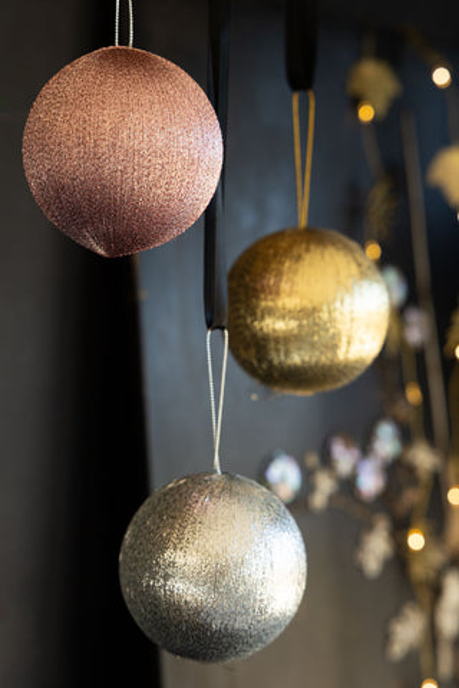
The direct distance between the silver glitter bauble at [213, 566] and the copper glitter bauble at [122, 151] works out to 17.3 centimetres.
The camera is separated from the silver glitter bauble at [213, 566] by 53.6 centimetres.
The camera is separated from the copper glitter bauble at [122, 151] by 50.2 centimetres.
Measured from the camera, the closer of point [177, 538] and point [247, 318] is point [177, 538].
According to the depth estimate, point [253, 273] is 63.3 centimetres from the camera.
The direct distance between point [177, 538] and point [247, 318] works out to 13.4 centimetres.
